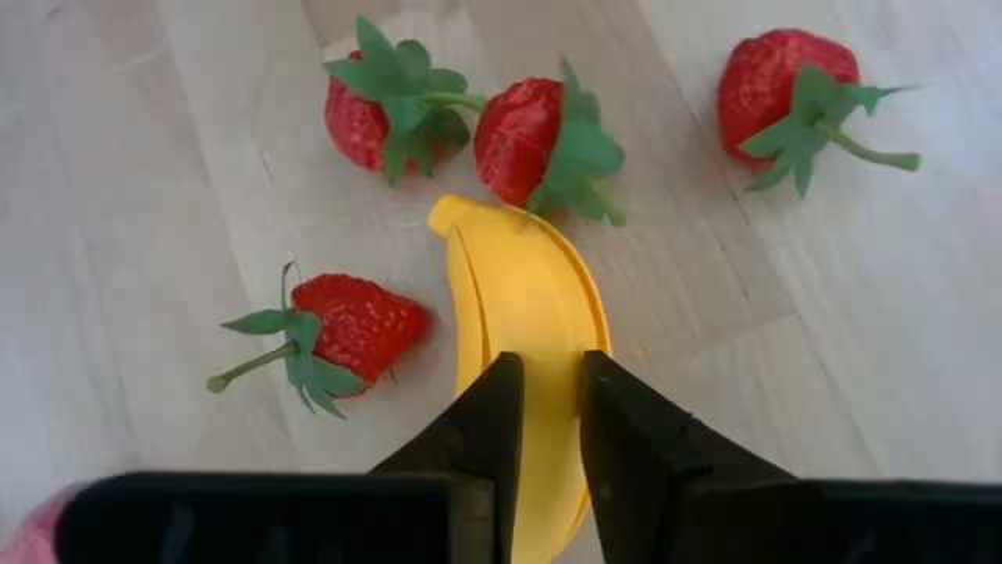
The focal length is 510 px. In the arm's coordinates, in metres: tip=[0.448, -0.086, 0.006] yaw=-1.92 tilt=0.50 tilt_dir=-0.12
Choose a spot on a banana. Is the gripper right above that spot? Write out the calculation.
Banana: pixel (529, 314)
Going straight down, the gripper lands at: (552, 375)
Gap right in the picture ~ -0.004 m
Gap up in the picture ~ 0.012 m
Picture right, in the arm's axes = (cos(yaw), sin(yaw)) = (cos(-1.92), sin(-1.92)) = (-0.342, -0.940)
Picture up, in the arm's axes = (-sin(yaw), cos(yaw)) = (0.940, -0.342)
Move = gap right * picture right + gap up * picture up = -0.004 * (-0.342, -0.940) + 0.012 * (0.940, -0.342) = (0.013, 0.000) m
Target = tip + move = (0.448, -0.086) + (0.013, 0.000) = (0.461, -0.086) m
Distance to move = sqrt(0.013**2 + 0.000**2) = 0.013 m
Lined up (within 0.02 m)? 0.013 < 0.02, so yes
